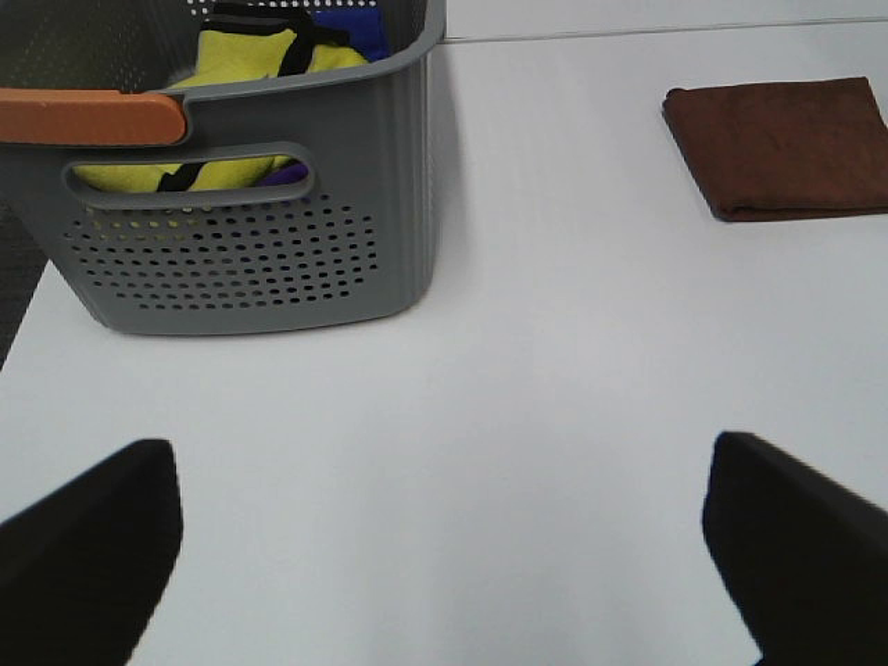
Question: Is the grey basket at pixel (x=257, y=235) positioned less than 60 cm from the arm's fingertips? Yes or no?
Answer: Yes

